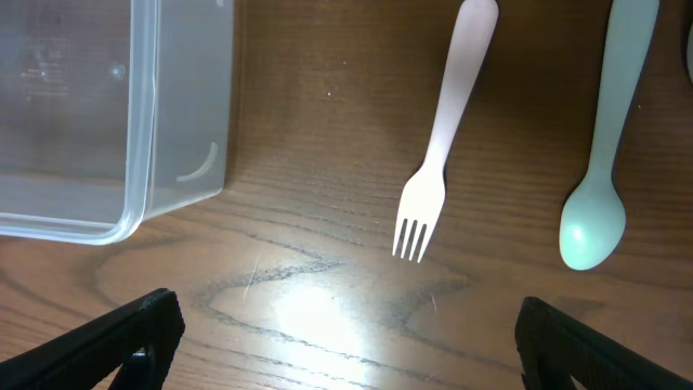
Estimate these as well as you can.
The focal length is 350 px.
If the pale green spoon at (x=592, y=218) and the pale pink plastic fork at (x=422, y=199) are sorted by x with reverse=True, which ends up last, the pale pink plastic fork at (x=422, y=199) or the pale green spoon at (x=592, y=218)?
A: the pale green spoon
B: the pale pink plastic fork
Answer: B
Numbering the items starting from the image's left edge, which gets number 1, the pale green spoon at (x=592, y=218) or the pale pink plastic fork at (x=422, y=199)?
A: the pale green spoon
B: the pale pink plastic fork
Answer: B
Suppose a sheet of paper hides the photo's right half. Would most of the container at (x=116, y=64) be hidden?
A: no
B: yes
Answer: A
